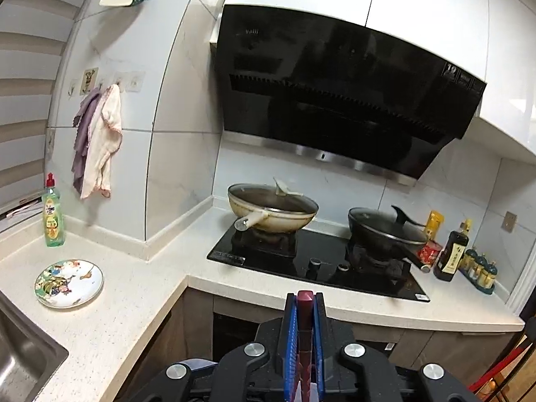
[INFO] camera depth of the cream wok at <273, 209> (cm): 75.0
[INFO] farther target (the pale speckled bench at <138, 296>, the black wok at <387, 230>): black wok
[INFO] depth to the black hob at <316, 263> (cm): 79.5
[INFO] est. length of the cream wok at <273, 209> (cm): 28.9
